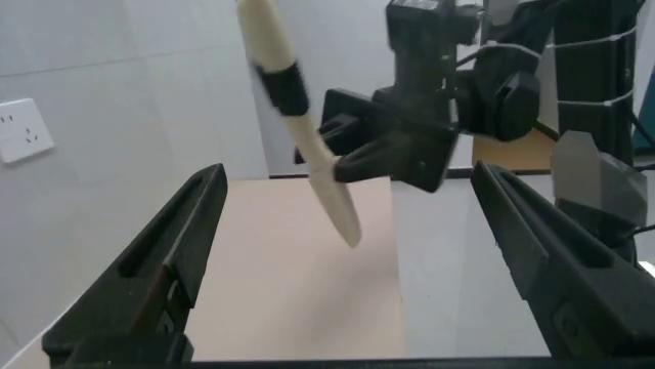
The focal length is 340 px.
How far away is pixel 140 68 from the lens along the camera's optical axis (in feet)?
2.630

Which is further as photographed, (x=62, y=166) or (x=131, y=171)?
(x=131, y=171)

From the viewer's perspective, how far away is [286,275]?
0.627 metres

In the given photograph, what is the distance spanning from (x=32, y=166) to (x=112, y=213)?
7.89 inches

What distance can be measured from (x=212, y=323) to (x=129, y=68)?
62.3 centimetres

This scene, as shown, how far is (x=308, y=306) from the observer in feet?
1.798

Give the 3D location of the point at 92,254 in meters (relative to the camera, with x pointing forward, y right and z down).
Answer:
(0.682, -0.480, 0.134)

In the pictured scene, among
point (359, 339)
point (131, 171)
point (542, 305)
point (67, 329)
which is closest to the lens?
point (67, 329)

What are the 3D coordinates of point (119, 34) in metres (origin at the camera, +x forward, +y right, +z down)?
(0.734, -0.458, -0.346)

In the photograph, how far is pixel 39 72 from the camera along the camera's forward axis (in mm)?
567

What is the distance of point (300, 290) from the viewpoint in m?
0.586

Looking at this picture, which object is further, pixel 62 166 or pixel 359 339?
pixel 62 166

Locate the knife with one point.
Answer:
[307, 133]

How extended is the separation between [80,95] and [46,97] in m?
0.072

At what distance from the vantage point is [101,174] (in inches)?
27.62

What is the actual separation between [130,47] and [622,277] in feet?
3.076

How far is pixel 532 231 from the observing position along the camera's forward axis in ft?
0.301

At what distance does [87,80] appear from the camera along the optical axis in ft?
2.173
